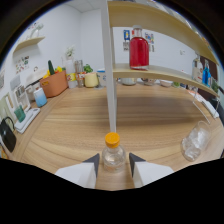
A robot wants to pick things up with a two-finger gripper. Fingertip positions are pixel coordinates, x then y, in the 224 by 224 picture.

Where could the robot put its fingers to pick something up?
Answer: [[97, 147], [128, 157]]

